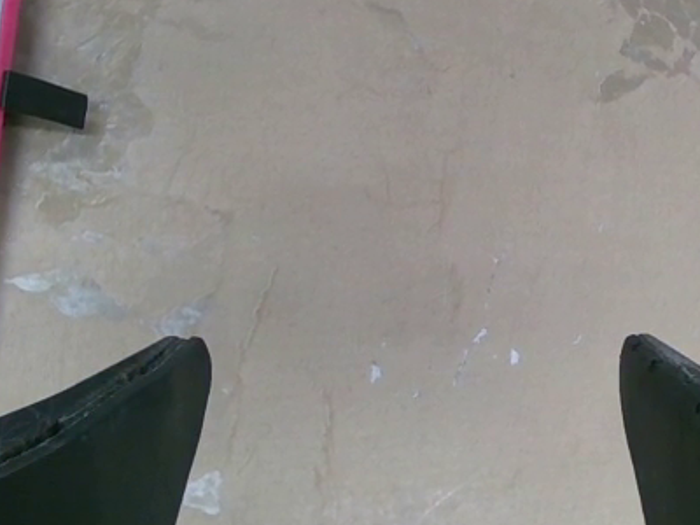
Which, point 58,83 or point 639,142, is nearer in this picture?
point 58,83

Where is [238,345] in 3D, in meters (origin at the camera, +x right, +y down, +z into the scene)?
(-0.044, 0.034, 0.319)

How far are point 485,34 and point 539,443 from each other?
201 millimetres

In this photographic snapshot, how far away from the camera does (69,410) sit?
0.105 meters

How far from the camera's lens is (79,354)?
0.302 m

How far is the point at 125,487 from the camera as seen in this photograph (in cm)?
11.6

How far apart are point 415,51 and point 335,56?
0.039m

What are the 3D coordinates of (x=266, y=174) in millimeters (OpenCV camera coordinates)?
(-34, -37, 322)

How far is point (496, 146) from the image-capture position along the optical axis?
1.163 ft

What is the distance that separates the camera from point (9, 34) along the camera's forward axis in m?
0.269

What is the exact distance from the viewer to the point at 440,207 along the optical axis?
346mm

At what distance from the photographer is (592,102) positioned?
0.371 m

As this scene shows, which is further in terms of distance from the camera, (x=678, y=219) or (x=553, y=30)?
(x=678, y=219)

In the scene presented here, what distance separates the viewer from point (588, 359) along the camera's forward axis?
37.2 centimetres

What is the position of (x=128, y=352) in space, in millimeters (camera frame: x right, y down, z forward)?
(-84, 34, 307)

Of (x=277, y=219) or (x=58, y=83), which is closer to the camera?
(x=58, y=83)

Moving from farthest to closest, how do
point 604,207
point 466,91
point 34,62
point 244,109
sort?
point 604,207 > point 466,91 > point 244,109 > point 34,62

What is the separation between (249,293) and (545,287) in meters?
0.144

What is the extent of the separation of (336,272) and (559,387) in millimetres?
129

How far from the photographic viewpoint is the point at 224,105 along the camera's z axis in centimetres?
31.6

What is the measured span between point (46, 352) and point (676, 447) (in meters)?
0.248

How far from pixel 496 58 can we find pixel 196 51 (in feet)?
0.456

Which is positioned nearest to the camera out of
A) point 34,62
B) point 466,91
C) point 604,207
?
point 34,62
